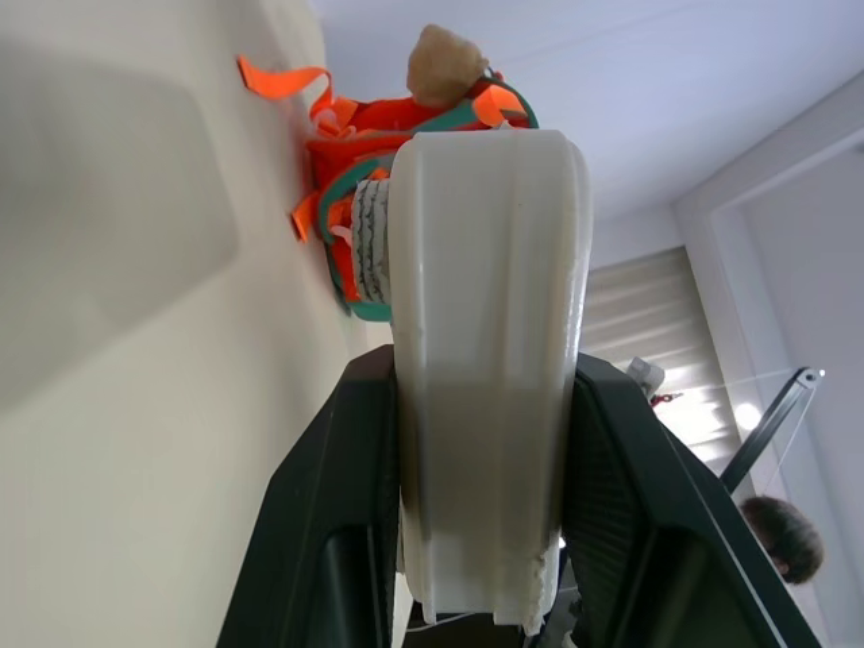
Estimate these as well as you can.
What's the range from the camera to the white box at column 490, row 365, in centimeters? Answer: 7.5 cm
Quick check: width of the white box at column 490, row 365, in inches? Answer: 1.0 in
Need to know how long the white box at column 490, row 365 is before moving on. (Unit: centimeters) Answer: 8.0 cm
